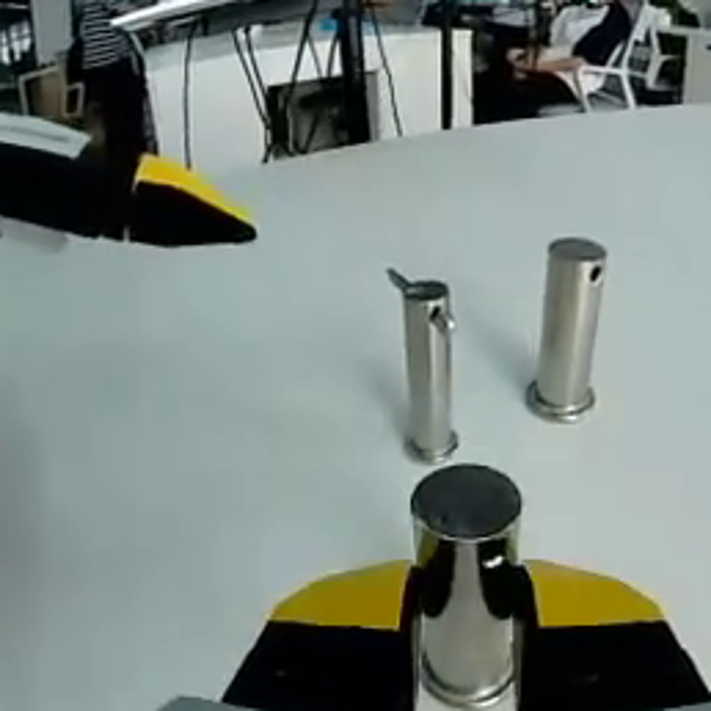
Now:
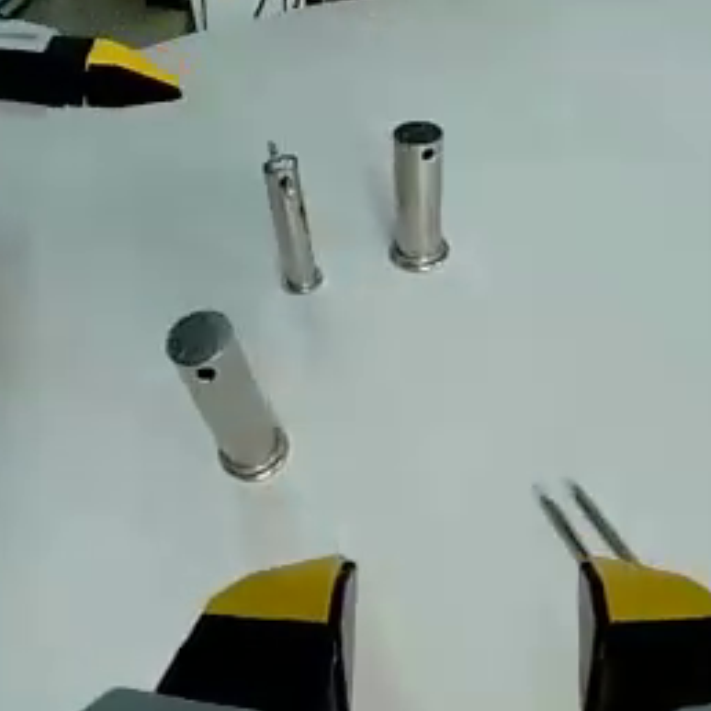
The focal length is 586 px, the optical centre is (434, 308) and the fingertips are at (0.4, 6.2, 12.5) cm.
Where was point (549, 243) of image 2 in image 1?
[687, 373]
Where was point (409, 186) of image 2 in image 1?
[563, 316]
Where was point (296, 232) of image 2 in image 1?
[437, 378]
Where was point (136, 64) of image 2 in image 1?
[196, 189]
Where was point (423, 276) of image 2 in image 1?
[574, 426]
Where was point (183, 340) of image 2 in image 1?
[434, 503]
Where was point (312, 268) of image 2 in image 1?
[448, 426]
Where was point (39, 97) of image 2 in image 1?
[65, 222]
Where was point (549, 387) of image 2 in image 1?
out of view
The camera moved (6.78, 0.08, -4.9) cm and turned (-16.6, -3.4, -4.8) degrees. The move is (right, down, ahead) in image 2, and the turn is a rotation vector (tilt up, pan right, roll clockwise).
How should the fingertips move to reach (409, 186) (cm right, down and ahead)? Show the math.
Match in image 1: (563, 316)
Lens distortion: small
Without the rotation = (563, 316) rotated by (16.6, 3.4, 4.8) degrees = (612, 154)
Disparity in x = 612 - 409 = 203 px
Pixels from centre = 612 - 434 = 178 px
Depth = (focal length * move right - pixels from centre * move ahead) / disparity = (586 * 6.78 - 178 * (-4.9)) / 203 = (3973.08 - (-872.2)) / 203 = 4845.28 / 203 = 23.9 cm
Right of the camera: about -1.1 cm
Down from the camera: about -5.1 cm
Offset = (right, down, depth) - fingertips = (-1.1, -5.1, 23.9) - (0.4, 6.2, 12.5) = (-1.5, -11.3, 11.4) cm
Would the fingertips close on that exact spot? no
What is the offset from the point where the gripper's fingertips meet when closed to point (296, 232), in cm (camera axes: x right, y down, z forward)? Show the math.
Match in image 1: (437, 378)
Lens distortion: small
Without the rotation = (437, 378) rotated by (16.6, 3.4, 4.8) degrees = (473, 209)
Disparity in x = 473 - 296 = 177 px
Pixels from centre = 473 - 434 = 39 px
Depth = (focal length * move right - pixels from centre * move ahead) / disparity = (586 * 6.78 - 39 * (-4.9)) / 177 = (3973.08 - (-191.1)) / 177 = 4164.18 / 177 = 23.5 cm
Right of the camera: about -5.7 cm
Down from the camera: about -3.1 cm
Offset = (right, down, depth) - fingertips = (-5.7, -3.1, 23.5) - (0.4, 6.2, 12.5) = (-6.1, -9.3, 11.0) cm
Would the fingertips close on that exact spot? no
